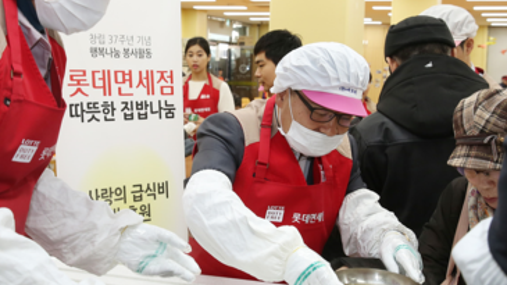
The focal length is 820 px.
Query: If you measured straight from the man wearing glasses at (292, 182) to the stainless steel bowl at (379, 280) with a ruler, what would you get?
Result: Roughly 0.36 m.
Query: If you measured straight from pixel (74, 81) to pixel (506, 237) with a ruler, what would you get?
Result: Roughly 1.91 m.
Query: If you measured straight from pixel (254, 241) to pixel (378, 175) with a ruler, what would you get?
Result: Roughly 0.67 m.
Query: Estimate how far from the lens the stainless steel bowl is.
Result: Approximately 1.79 m.
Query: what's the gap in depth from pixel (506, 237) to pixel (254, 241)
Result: It's 0.80 m deeper.
